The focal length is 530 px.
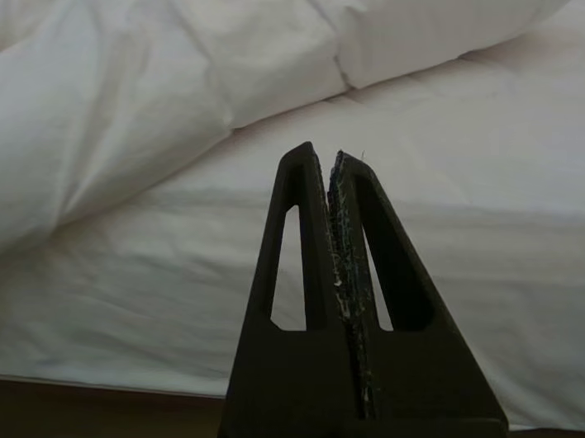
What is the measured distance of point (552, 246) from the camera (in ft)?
1.345

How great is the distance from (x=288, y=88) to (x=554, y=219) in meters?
0.233

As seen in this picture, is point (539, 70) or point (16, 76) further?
point (539, 70)

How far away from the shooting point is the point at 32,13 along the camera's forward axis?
0.459m

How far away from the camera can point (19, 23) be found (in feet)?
1.477

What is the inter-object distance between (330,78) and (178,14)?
0.142m

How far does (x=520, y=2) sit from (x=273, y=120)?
0.283 m

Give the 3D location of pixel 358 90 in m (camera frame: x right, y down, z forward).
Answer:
(0.065, -0.130, 0.527)

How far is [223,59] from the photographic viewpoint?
0.404 m

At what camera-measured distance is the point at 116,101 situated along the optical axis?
396mm

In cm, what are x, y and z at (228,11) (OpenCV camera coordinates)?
(-5.1, -16.6, 41.5)

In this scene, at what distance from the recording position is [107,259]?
0.465 metres

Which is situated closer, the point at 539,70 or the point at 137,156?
the point at 137,156

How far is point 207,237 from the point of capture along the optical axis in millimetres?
446

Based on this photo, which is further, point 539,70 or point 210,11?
point 539,70

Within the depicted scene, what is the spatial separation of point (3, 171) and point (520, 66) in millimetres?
534

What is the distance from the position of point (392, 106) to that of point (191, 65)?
203 millimetres

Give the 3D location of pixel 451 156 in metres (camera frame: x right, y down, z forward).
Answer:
(0.134, -0.054, 0.449)

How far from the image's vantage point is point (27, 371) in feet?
1.806

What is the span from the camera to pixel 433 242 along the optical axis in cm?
41.9

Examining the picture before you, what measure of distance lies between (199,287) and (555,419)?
336mm
